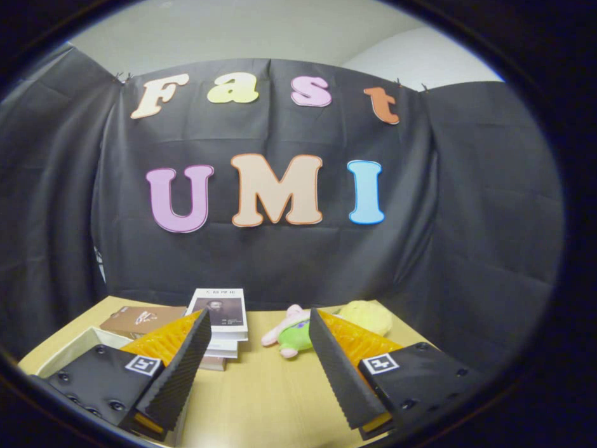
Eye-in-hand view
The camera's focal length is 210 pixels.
What distance is the small plush toy at x=293, y=333 from the camera at (cm)? From the lens, the small plush toy at x=293, y=333 is about 44.6 cm away.
Which sits closer to the camera, the brown book at x=140, y=319 or the point at x=213, y=189, in this frame? Between the brown book at x=140, y=319 and the point at x=213, y=189, the one that comes first in depth is the brown book at x=140, y=319.
Report the depth value at the point at x=380, y=237. Give it in cm. Judging by eye, the point at x=380, y=237 is 90.3 cm from the camera.
Of the point at x=395, y=187 and the point at x=176, y=137, which is a longer way from the camera? Of the point at x=395, y=187 and the point at x=176, y=137, the one sitting further away is the point at x=395, y=187.
